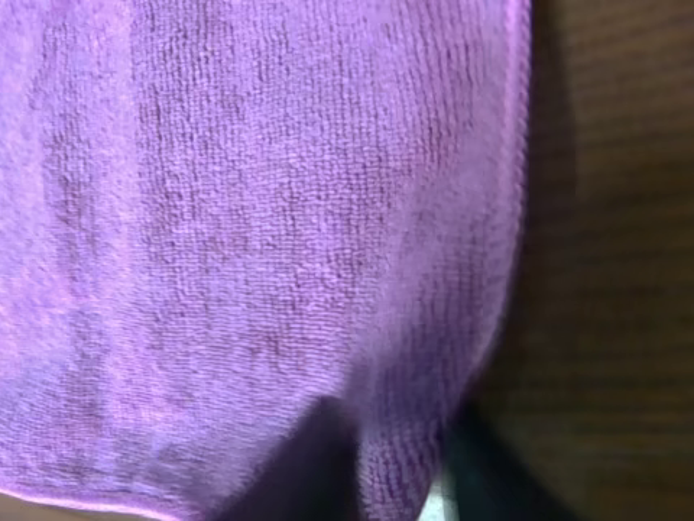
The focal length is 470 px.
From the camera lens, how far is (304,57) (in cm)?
10.2

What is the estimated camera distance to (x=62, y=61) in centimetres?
14.1

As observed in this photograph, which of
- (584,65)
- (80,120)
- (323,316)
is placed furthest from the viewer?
(80,120)

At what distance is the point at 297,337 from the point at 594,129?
0.07m

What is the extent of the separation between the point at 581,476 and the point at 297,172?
8.4 cm

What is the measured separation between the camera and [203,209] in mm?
117

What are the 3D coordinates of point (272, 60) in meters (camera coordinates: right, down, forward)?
(-0.016, -0.045, 0.106)

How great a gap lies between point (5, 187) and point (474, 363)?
0.508 feet

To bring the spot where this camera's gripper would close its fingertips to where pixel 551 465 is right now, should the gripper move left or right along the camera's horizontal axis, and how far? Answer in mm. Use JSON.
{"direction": "right", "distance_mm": 32}

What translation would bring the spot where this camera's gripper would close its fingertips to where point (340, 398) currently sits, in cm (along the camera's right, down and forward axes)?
(-0.9, -0.5, 0.7)

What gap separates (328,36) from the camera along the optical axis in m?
0.10

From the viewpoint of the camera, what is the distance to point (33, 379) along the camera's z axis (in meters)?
0.16

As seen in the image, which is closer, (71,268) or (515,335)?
(515,335)

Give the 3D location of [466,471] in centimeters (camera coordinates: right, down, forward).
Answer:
(1.7, 3.0, 6.5)

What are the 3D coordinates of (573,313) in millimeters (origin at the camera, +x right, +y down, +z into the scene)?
(42, 10, 85)

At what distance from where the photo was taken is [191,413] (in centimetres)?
12.5

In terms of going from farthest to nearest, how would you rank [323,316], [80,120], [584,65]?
[80,120]
[323,316]
[584,65]

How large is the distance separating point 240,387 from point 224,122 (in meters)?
0.06

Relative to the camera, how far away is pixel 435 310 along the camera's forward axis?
90 millimetres

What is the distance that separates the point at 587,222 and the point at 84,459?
15.4 centimetres

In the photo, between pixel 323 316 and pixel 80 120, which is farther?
pixel 80 120

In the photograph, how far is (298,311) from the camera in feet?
0.35

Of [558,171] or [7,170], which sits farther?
[7,170]

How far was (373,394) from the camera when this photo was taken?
0.312ft

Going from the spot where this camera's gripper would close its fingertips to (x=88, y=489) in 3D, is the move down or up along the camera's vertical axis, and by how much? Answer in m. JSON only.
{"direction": "down", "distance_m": 0.034}

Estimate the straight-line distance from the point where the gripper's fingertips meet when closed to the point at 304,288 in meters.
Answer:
0.04

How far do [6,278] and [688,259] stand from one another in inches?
7.31
